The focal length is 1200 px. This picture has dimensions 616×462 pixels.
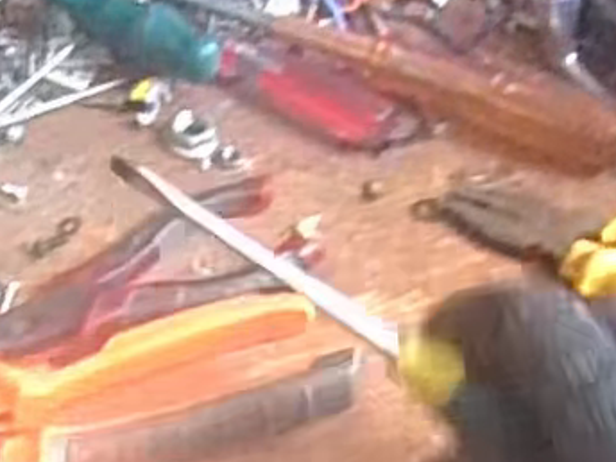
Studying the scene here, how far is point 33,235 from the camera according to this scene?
1.559 feet

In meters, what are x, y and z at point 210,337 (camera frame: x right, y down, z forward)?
(-0.036, 0.039, 0.439)

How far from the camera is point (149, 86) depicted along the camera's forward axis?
51.7 centimetres

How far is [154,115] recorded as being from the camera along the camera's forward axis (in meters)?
0.511

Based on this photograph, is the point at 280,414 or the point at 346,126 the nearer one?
the point at 280,414

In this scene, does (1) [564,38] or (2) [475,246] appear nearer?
(2) [475,246]

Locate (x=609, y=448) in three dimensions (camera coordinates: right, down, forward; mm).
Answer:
(73, 53, 299)

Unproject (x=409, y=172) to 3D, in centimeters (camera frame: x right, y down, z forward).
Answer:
(4.2, -2.4, 50.7)

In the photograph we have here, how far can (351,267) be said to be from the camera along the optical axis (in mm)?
474

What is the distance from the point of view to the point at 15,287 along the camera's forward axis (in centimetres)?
45.6

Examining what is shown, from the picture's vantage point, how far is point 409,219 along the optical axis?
492 mm

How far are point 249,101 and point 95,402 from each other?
0.166 meters

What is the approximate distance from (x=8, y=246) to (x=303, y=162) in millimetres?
129

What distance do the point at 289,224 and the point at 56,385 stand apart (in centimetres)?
12.1

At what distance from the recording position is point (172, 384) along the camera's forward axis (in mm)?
434

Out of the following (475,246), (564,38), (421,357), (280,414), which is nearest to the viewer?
(421,357)

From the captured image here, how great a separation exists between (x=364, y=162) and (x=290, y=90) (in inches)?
1.95

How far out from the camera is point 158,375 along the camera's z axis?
43.2 centimetres

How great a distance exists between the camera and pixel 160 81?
1.697 ft

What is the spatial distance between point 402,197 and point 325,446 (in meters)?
0.122

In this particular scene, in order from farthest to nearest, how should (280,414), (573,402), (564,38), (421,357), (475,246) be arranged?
(564,38), (475,246), (280,414), (421,357), (573,402)

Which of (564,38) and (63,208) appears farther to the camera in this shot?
(564,38)

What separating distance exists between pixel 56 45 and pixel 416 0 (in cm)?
17.0
